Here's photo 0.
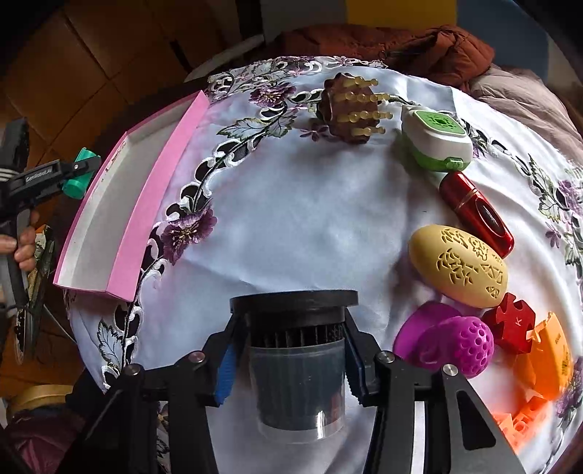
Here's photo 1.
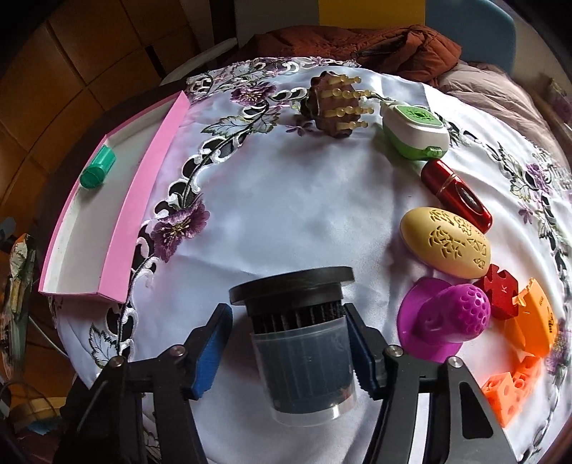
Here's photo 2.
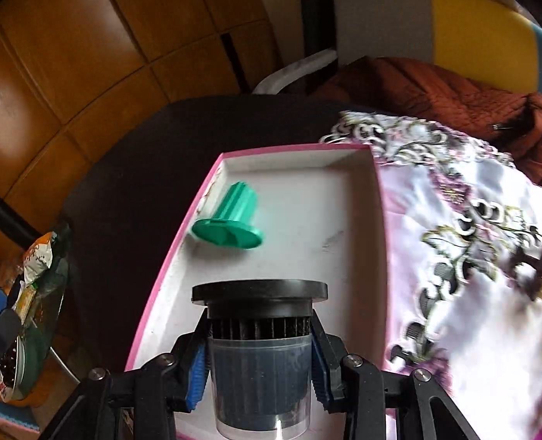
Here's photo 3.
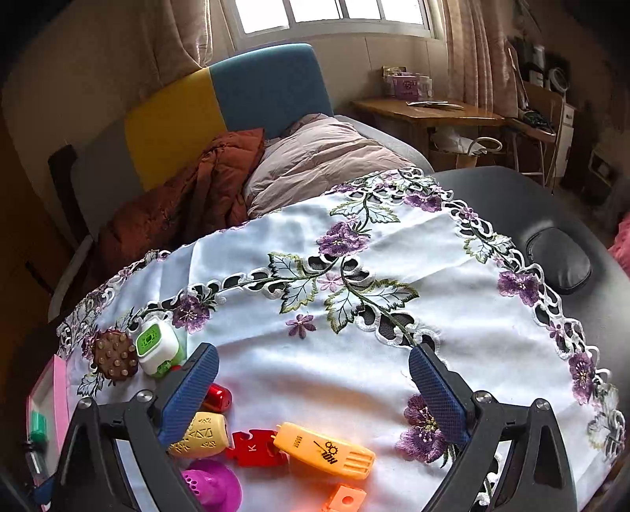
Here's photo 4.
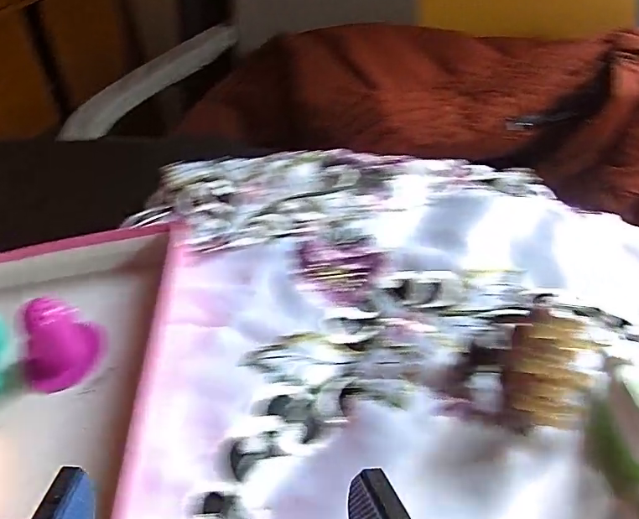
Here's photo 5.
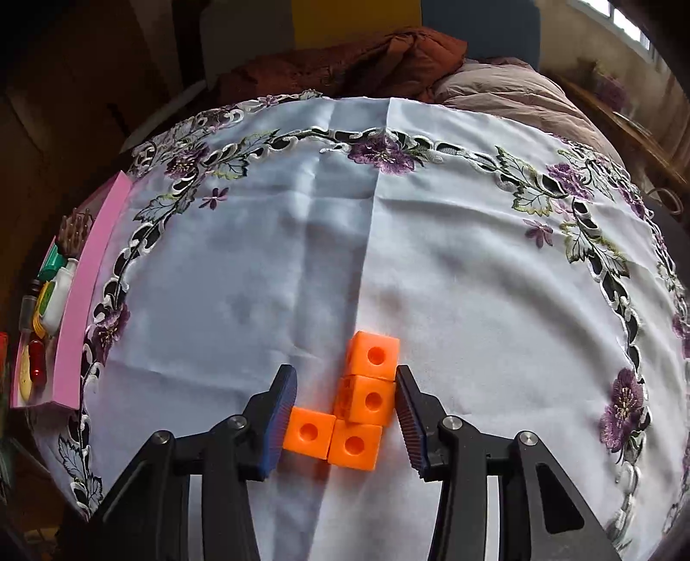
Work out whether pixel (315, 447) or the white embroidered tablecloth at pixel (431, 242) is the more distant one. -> The white embroidered tablecloth at pixel (431, 242).
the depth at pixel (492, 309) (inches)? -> 5.4 in.
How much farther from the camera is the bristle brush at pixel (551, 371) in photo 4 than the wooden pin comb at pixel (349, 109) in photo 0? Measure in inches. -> 2.8 in.
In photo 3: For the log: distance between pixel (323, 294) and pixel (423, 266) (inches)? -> 4.5 in.
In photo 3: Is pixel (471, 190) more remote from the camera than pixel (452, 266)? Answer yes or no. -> Yes.
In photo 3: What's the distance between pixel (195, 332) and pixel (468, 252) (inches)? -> 13.1 in.
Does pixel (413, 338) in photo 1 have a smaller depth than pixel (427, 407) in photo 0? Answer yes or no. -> No.
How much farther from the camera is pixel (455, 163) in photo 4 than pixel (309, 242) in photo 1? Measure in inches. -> 11.1 in.
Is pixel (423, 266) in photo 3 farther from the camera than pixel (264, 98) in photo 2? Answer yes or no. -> No.
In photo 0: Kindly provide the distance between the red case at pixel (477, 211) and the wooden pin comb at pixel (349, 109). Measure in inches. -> 4.7 in.
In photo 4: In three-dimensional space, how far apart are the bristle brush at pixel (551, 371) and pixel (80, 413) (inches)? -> 9.5 in.
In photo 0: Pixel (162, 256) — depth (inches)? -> 6.8 in.
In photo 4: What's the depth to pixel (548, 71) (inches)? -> 23.4 in.
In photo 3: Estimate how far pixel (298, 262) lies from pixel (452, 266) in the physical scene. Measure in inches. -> 7.1 in.
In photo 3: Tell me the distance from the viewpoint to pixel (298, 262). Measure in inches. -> 11.3 in.
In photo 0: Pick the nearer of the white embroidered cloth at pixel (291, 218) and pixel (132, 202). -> The white embroidered cloth at pixel (291, 218).
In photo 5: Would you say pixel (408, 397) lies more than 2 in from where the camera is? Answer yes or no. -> Yes.
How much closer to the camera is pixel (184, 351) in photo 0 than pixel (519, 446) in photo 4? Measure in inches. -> 3.8 in.
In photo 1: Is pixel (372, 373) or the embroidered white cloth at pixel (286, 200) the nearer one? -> Pixel (372, 373).
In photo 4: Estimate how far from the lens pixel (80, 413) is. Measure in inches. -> 9.8 in.
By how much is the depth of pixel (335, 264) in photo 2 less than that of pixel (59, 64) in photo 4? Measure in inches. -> 35.9 in.
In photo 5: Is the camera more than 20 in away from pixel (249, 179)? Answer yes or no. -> No.
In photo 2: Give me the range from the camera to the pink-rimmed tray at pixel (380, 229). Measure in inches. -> 7.1 in.
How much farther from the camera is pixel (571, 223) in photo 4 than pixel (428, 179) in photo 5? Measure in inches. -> 7.1 in.
